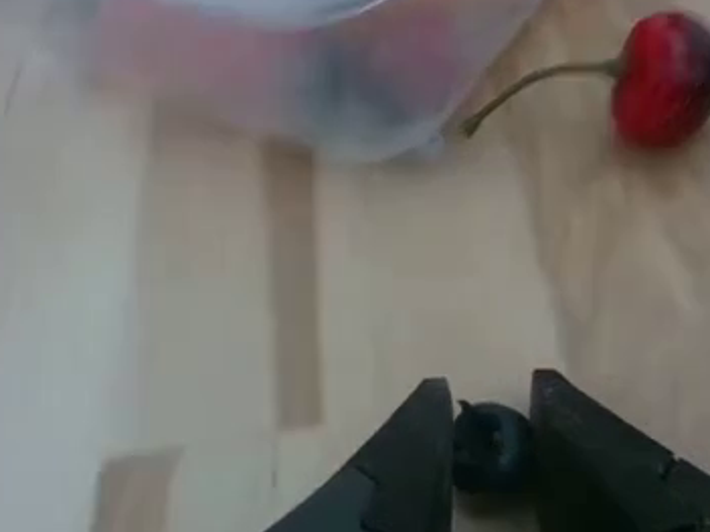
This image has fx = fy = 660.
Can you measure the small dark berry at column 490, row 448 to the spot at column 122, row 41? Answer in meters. Looks like 0.129 meters.
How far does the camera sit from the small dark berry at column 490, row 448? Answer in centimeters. 8.8 centimeters from the camera.
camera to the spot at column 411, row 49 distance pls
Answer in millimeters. Around 136 millimeters.
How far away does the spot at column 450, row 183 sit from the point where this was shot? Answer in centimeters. I'd say 11.9 centimeters.
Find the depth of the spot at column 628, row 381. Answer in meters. The depth is 0.087 meters.
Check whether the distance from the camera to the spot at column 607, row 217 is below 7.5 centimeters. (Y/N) N
